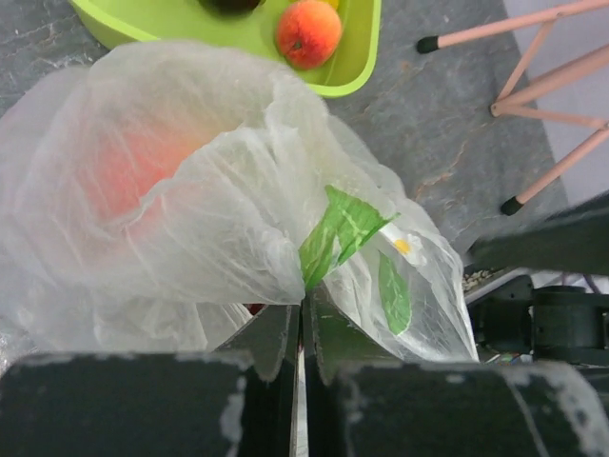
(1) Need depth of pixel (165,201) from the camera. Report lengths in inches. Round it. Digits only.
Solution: 5
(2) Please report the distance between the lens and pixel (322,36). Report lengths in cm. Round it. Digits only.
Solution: 39
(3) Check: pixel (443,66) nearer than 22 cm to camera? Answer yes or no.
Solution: No.
